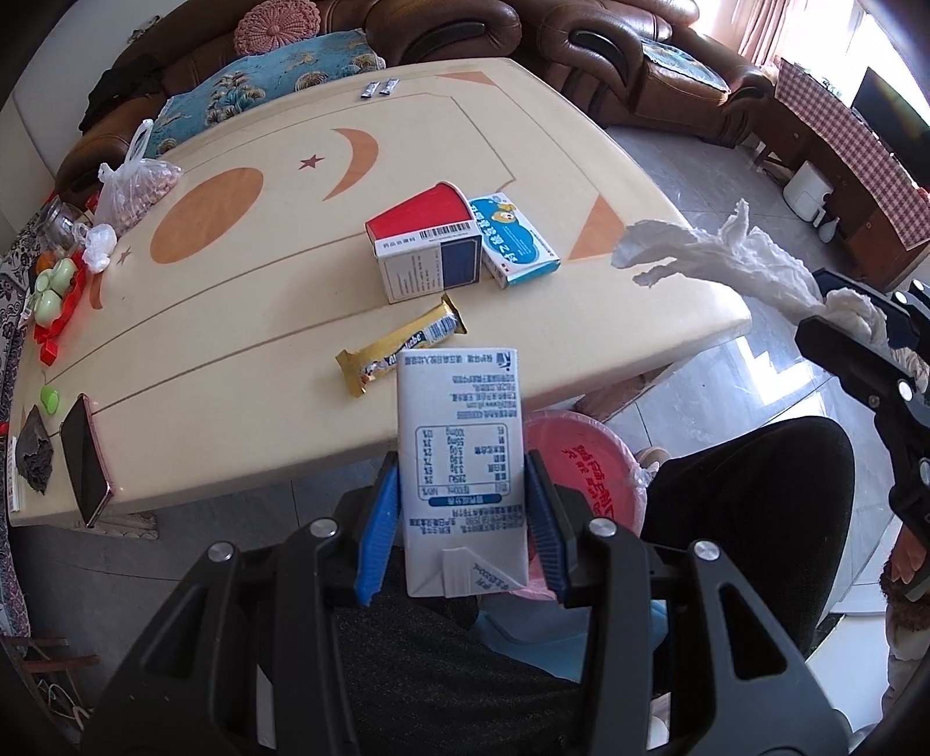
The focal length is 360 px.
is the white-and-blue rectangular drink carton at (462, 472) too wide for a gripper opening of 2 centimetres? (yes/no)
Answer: yes
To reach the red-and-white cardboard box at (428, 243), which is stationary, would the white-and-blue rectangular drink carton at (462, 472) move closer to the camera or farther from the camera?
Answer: farther
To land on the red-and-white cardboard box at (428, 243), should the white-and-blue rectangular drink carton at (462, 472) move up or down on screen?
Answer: up
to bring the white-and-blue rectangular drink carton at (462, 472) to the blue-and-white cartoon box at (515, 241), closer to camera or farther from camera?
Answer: farther
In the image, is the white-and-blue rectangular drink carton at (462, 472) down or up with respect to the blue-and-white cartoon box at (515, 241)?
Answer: down
